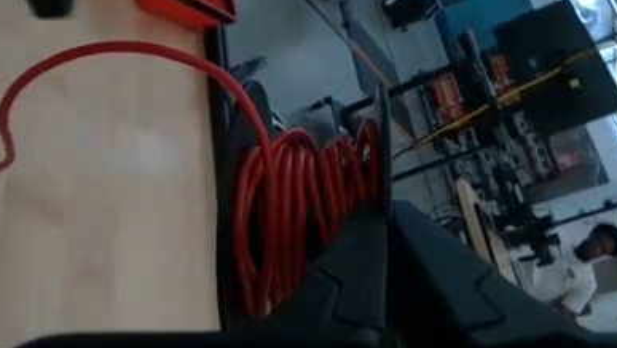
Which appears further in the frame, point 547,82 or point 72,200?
point 547,82

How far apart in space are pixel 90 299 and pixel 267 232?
28.3 cm

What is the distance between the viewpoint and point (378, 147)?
0.12 metres

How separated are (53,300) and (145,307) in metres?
0.08

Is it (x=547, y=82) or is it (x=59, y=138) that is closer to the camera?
(x=59, y=138)

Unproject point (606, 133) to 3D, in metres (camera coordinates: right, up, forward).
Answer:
(2.579, 0.348, 4.310)

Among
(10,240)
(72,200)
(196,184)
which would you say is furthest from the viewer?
(196,184)

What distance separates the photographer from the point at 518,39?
8.380 ft

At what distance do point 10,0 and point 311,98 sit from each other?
2.72 metres

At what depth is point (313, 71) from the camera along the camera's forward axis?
10.590 feet

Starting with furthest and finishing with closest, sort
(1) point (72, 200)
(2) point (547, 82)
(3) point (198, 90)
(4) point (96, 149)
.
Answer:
(2) point (547, 82)
(3) point (198, 90)
(4) point (96, 149)
(1) point (72, 200)

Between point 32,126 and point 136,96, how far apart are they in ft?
0.38

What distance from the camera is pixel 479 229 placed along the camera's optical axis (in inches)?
88.77

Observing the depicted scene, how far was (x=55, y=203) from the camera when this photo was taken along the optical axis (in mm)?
356

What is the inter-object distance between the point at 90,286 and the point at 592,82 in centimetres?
241.2

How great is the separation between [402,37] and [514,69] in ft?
7.42

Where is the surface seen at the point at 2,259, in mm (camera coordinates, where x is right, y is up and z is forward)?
(-178, -49, 314)

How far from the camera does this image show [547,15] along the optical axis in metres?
2.52

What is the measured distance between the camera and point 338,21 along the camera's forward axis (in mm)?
3881

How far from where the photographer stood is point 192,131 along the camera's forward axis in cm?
51.9

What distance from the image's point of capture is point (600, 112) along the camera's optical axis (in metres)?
2.23

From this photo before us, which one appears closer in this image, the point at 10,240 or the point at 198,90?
the point at 10,240

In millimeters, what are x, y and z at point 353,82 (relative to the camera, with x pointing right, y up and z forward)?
(342, 698, 3886)
